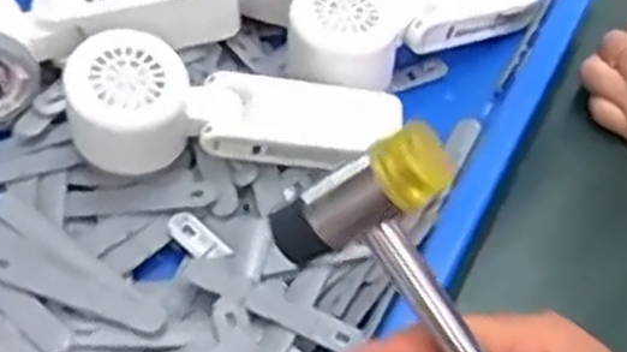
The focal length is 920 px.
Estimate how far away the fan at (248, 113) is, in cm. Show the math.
Edges: (66, 102), (401, 102)
Real span ≈ 17.0 cm
Apparent span = 401 - 66 = 335 px
Depth = focal length * real span / apparent span = 920 * 17.0 / 335 = 46.7 cm
